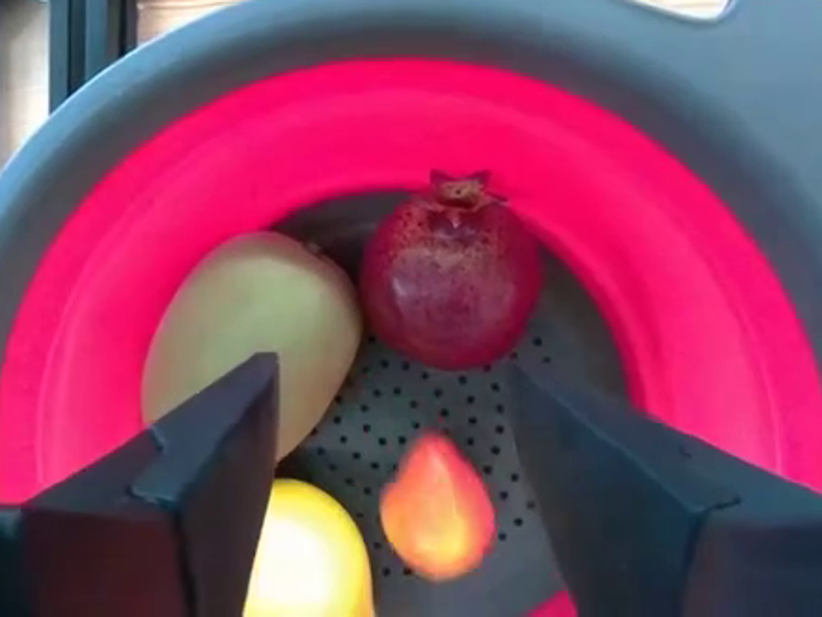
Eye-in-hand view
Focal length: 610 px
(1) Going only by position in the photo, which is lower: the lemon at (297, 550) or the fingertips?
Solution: the lemon at (297, 550)
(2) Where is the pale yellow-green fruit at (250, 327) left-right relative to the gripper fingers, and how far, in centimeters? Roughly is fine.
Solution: 3 centimeters to the left
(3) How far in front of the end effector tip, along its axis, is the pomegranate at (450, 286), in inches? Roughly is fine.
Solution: 2 inches
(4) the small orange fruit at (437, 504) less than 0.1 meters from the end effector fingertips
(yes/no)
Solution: yes
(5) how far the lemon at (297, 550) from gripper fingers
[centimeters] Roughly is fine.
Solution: 8 centimeters
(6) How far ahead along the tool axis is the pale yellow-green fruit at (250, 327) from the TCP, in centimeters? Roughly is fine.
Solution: 5 centimeters
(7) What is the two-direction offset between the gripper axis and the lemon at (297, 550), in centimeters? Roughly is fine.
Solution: 2 centimeters to the left, 7 centimeters down
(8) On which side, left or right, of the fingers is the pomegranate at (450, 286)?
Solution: right
